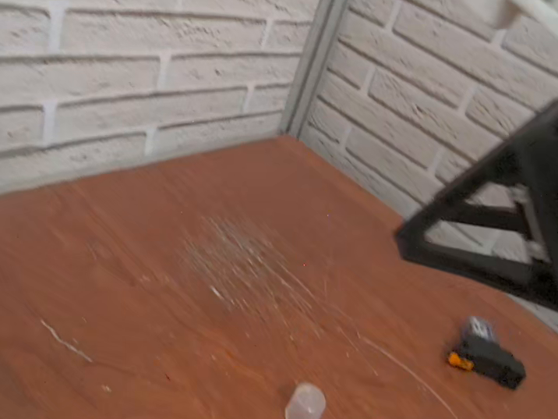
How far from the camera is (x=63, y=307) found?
1.418 ft

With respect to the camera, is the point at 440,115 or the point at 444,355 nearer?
the point at 444,355

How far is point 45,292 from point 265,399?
199mm

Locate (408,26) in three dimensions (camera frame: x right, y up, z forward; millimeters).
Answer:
(183, 241, 738)

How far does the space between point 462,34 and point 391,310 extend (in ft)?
1.185

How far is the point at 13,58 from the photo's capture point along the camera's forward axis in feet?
1.628

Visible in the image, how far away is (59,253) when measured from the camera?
0.477m

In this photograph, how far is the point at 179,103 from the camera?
68.7 cm

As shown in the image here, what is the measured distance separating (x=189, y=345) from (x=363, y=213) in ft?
1.145

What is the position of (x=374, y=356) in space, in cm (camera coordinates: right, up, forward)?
(9.2, -13.2, 50.7)

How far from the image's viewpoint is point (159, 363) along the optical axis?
0.421 meters

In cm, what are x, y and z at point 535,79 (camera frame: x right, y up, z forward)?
(31.8, 15.0, 64.8)

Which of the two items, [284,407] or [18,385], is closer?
[18,385]

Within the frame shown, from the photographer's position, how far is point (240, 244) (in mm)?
575

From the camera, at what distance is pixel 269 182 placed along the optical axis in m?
0.701

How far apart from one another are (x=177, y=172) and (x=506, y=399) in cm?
43.1

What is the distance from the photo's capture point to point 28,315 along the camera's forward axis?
0.414 m

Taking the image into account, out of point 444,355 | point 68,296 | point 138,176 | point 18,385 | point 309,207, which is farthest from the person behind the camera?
point 309,207

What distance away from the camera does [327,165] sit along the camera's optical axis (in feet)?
2.620

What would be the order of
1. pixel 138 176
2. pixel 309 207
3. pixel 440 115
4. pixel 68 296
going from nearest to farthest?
pixel 68 296, pixel 138 176, pixel 309 207, pixel 440 115

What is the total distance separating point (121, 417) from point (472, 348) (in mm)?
346

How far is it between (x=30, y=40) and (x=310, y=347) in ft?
1.238

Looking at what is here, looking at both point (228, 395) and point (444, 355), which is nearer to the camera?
point (228, 395)
